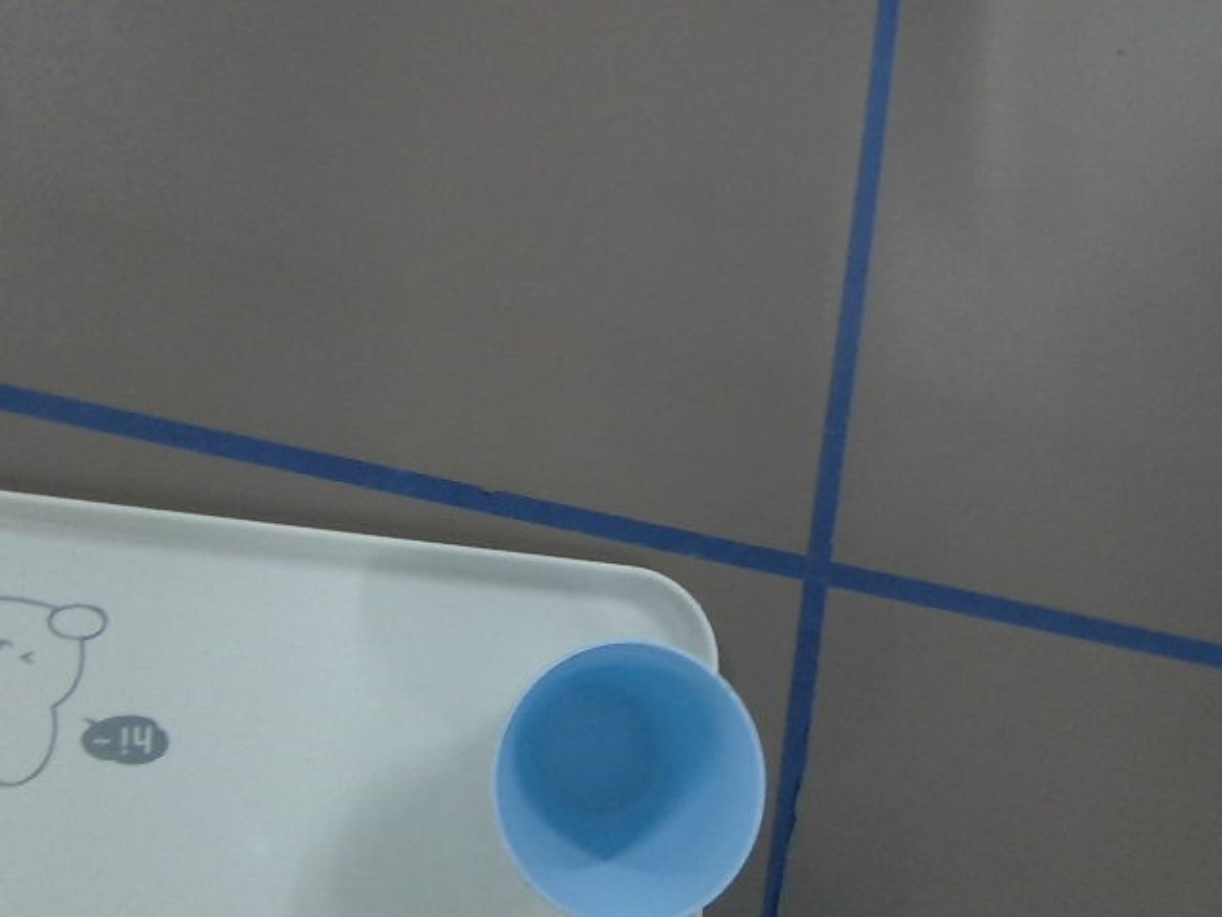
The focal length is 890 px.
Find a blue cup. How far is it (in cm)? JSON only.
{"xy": [631, 759], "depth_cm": 32.1}
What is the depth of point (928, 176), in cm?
39.9
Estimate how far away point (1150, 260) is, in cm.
40.5
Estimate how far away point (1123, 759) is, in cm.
35.3
